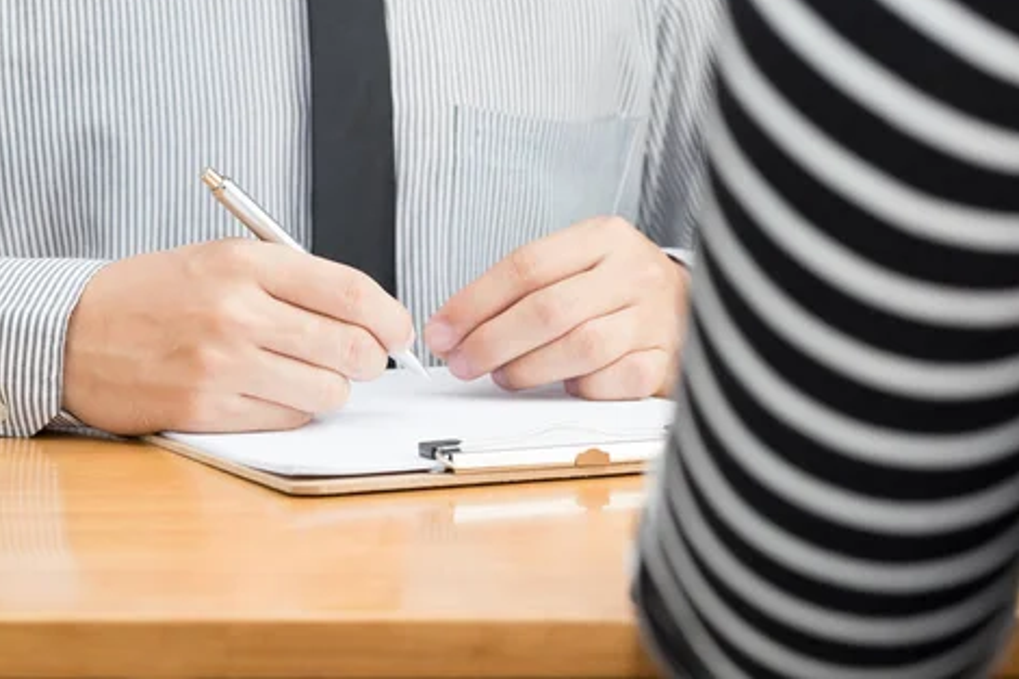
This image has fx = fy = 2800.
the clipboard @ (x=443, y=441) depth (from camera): 106.5 centimetres
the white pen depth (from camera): 117.6 centimetres
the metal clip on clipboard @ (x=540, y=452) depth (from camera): 106.0 centimetres
